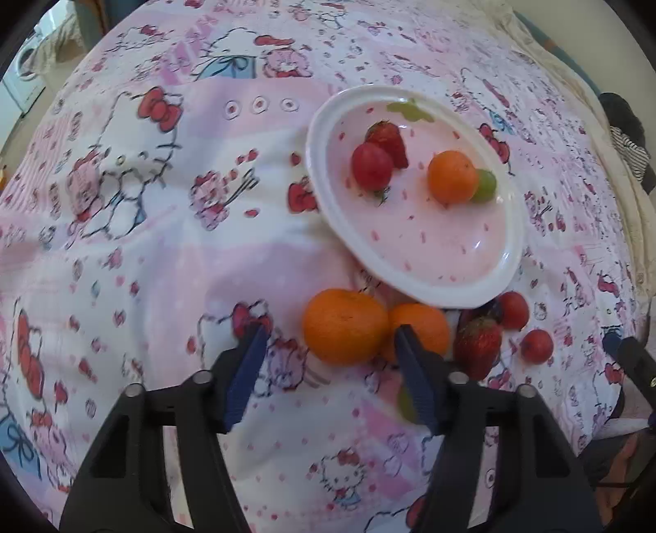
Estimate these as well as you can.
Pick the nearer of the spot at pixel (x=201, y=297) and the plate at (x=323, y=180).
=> spot at pixel (x=201, y=297)
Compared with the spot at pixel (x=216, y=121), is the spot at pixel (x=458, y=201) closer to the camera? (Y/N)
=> N
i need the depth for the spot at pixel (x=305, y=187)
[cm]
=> 15.7
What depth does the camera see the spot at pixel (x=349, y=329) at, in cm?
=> 11.1
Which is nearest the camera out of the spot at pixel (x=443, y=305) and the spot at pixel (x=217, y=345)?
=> spot at pixel (x=217, y=345)
